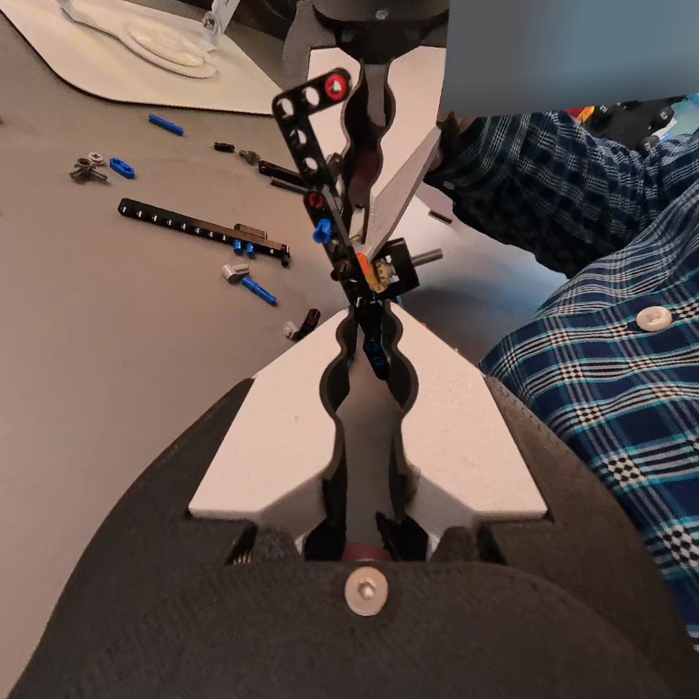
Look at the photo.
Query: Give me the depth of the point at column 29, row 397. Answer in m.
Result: About 0.148 meters from the camera.
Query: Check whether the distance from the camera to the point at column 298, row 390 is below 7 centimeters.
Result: nope
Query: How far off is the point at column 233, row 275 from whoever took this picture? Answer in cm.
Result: 22.2 centimeters or so.
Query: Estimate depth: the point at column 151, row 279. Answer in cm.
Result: 20.2 centimeters.
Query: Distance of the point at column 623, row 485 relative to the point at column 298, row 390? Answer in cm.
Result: Close to 9.4 centimeters.
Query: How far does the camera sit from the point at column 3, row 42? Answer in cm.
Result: Somewhere near 25.7 centimeters.
